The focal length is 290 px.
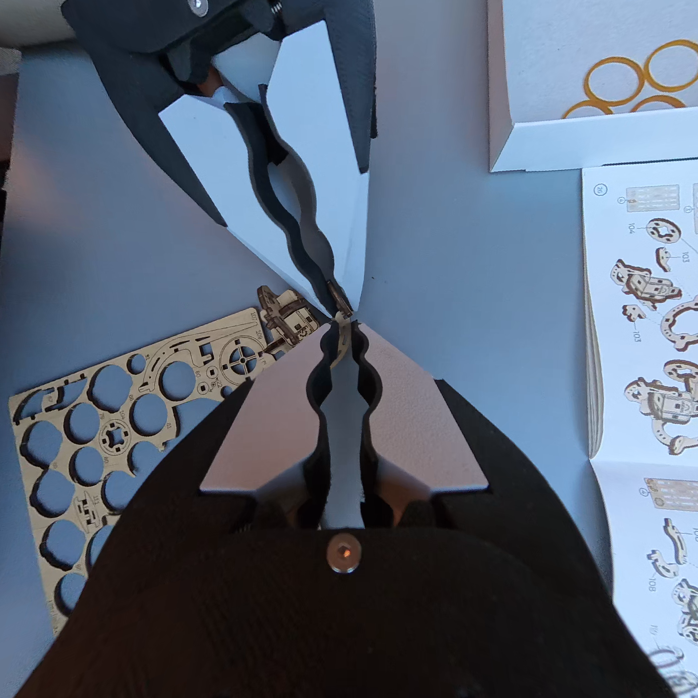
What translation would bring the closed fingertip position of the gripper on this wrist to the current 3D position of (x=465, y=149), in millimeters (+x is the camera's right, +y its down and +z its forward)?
(69, -101, 15)

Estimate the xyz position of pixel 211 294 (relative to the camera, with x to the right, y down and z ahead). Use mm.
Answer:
(-87, -34, 184)

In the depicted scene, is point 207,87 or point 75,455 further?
point 75,455

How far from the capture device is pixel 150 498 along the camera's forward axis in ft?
0.204

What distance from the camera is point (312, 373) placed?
98 millimetres

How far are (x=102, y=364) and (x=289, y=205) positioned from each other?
0.156 meters

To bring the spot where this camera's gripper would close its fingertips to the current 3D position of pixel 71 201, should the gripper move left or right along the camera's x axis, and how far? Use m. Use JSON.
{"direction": "left", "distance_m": 0.190}

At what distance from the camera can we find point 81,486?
0.185 meters

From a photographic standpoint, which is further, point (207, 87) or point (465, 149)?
point (465, 149)

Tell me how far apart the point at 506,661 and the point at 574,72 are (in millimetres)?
252

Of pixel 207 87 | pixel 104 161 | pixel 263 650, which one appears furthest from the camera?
pixel 104 161

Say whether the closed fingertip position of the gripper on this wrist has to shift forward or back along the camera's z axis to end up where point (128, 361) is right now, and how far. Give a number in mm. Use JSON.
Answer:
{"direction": "forward", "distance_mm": 35}

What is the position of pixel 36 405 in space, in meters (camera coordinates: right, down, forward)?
(-0.208, 0.038, 0.195)

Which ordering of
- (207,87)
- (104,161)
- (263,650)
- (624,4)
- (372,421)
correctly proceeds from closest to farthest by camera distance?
1. (263,650)
2. (372,421)
3. (207,87)
4. (624,4)
5. (104,161)

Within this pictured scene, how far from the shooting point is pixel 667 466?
0.142 m

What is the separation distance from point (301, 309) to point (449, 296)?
8.3cm

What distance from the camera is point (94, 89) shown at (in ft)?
0.674

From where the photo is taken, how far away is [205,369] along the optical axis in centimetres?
17.9

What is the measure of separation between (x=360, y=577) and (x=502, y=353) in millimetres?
143

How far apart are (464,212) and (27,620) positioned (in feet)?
1.204

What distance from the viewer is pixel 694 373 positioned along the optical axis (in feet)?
0.451

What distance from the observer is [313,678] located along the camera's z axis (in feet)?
0.125

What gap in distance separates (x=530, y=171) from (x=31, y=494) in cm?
36.2

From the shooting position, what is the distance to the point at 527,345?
15.8 centimetres

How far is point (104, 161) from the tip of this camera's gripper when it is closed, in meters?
0.208

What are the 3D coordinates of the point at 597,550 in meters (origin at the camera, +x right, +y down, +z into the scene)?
(0.124, 0.101, 0.147)

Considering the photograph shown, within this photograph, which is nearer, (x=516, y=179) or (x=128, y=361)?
(x=516, y=179)
